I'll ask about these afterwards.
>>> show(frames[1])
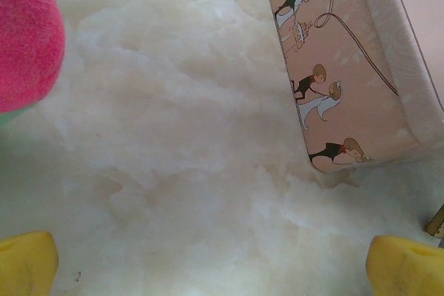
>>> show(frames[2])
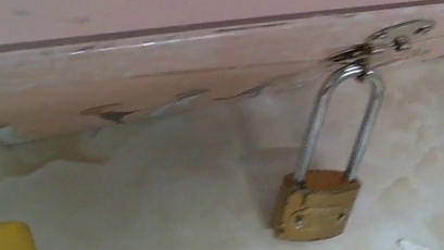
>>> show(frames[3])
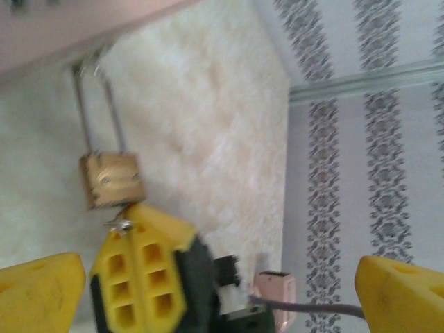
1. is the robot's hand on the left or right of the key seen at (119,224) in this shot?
Right.
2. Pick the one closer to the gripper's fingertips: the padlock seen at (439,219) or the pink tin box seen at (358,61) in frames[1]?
The pink tin box.
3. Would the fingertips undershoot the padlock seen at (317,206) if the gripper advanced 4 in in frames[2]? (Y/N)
N.
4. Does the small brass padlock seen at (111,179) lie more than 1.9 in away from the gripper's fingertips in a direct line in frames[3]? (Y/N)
Y.
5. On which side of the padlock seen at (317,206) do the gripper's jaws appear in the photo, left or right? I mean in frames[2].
Left.
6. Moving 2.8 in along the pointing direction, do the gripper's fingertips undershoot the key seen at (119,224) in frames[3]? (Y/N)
N.
